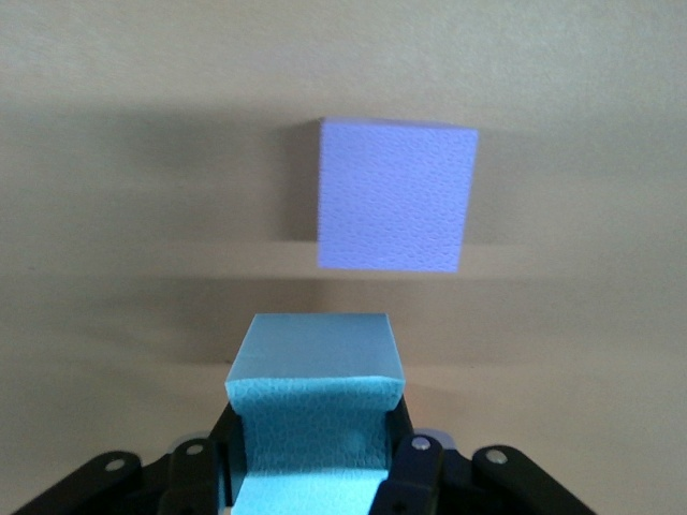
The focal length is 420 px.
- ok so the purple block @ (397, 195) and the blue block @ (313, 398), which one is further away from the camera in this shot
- the purple block
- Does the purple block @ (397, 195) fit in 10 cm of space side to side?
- yep
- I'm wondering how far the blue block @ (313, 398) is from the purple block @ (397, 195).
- 8.0 cm
